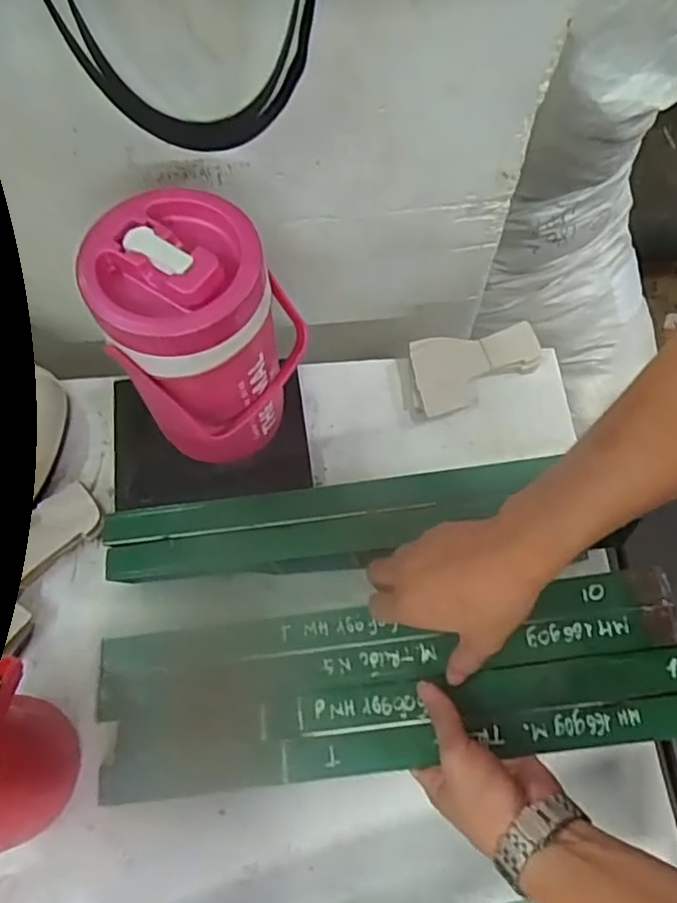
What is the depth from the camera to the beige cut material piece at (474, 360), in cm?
71.1
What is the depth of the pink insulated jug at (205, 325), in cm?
56.1
